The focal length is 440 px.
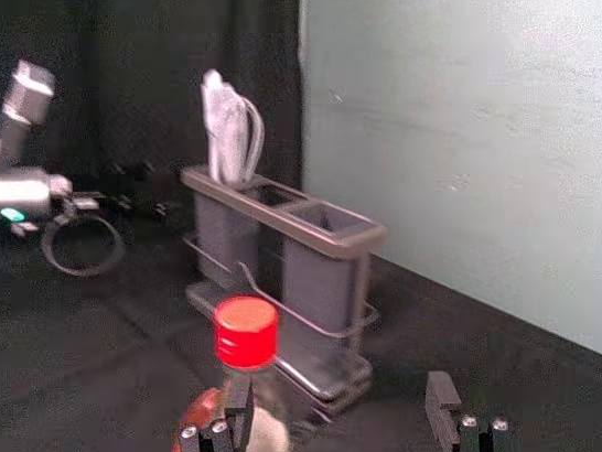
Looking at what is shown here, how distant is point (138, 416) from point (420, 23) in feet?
2.579

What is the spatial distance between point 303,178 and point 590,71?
0.668 m

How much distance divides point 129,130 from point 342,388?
0.772 meters

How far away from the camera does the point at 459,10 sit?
2.460ft

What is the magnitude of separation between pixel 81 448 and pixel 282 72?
0.865 metres

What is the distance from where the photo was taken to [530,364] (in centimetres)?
43.7

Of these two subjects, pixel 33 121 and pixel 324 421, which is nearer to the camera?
pixel 324 421

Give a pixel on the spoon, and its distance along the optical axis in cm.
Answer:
(195,412), 34.6 cm

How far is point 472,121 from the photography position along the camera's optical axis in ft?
2.576

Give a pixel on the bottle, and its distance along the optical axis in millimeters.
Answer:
[246, 335], 189 millimeters

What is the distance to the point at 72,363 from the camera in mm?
424

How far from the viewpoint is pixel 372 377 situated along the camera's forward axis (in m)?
0.415

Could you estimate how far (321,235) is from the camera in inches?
12.90

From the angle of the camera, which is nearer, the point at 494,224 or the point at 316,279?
the point at 316,279

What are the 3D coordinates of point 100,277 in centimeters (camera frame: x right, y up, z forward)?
(-25.7, -6.6, 56.1)

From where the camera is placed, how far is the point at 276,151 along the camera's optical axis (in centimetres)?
108.7

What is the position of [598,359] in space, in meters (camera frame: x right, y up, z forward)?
(0.311, -0.140, 0.443)

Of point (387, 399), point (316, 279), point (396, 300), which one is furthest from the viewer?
point (396, 300)

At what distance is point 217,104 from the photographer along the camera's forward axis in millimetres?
433
